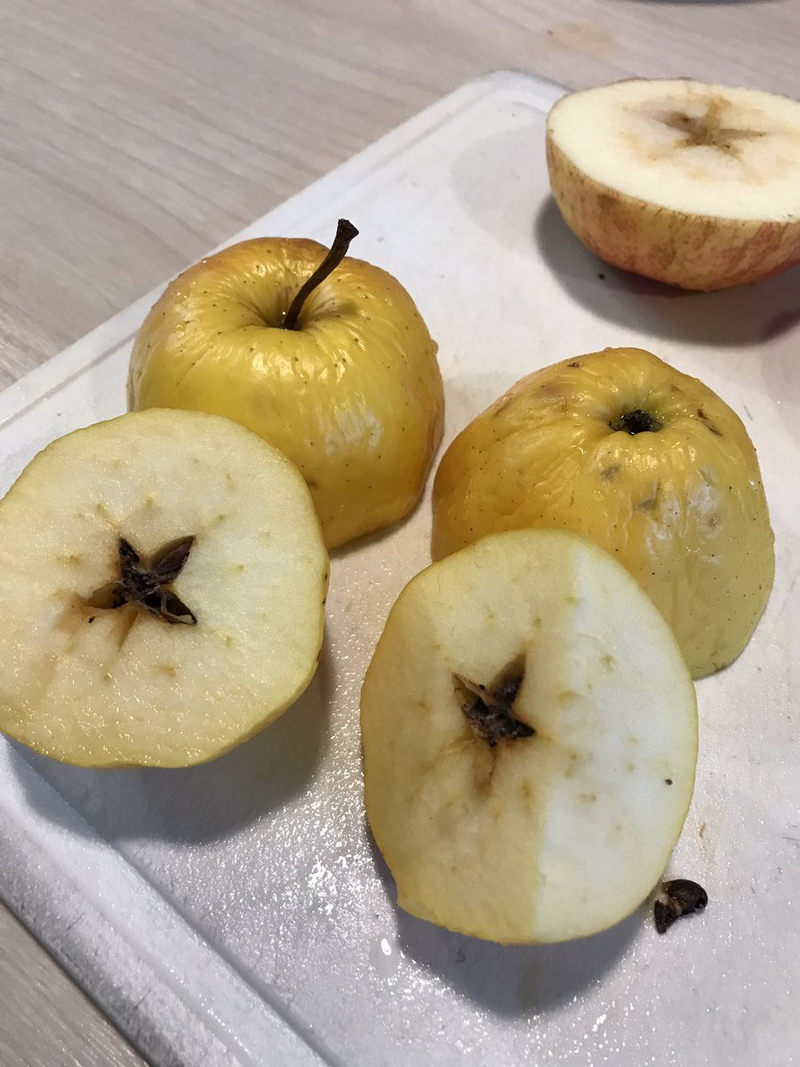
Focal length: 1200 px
The real width of the apple near x=528, y=741 is roughly seven centimetres.
